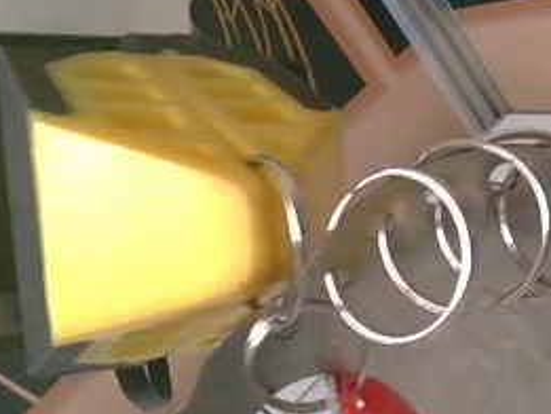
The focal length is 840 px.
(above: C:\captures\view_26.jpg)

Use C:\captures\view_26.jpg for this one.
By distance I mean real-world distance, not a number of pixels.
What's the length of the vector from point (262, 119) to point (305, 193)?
25 mm
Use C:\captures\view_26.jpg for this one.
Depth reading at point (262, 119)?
138 mm
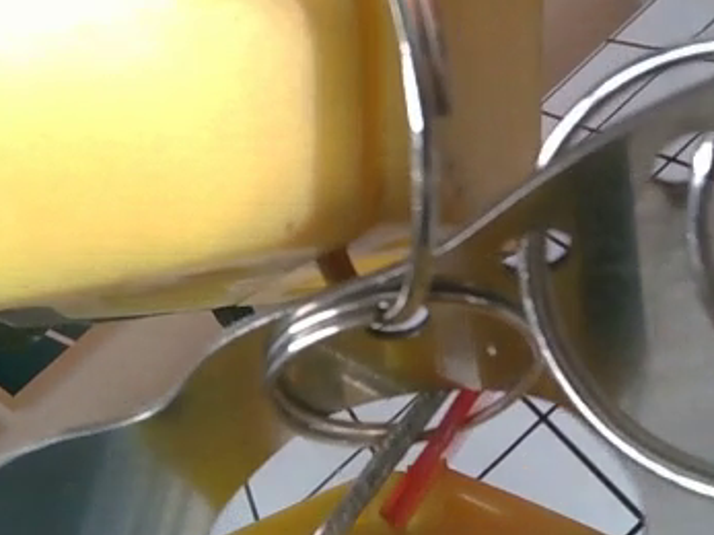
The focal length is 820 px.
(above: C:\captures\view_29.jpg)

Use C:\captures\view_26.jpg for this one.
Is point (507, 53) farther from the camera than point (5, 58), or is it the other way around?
point (507, 53)
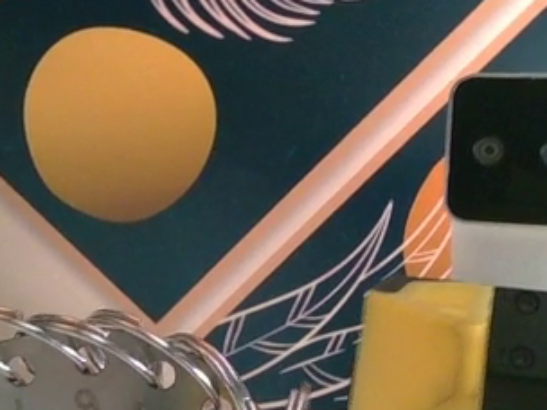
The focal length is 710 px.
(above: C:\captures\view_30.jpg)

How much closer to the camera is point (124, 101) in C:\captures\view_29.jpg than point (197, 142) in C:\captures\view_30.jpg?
613 mm
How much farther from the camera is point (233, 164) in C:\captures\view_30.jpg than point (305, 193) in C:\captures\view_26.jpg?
546 mm
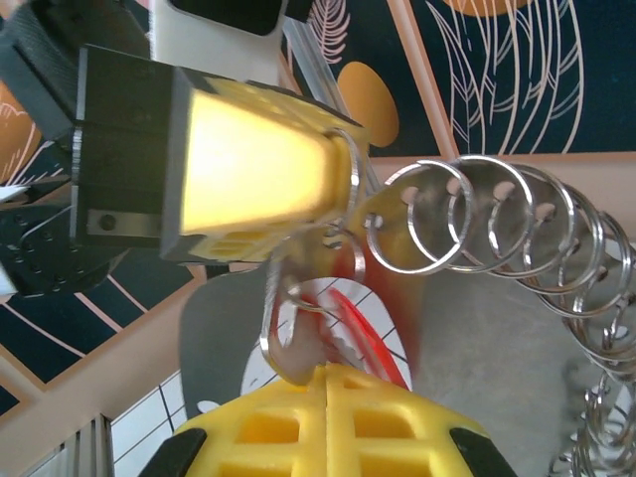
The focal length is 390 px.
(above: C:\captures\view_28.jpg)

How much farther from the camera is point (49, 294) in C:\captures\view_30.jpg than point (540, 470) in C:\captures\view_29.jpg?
216 mm
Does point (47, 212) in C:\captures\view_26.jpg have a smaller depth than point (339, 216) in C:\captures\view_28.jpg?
no
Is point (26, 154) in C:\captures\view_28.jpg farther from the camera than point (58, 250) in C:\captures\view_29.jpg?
yes
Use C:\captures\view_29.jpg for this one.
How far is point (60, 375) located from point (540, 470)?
488 mm
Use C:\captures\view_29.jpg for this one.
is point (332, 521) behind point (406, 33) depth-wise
yes
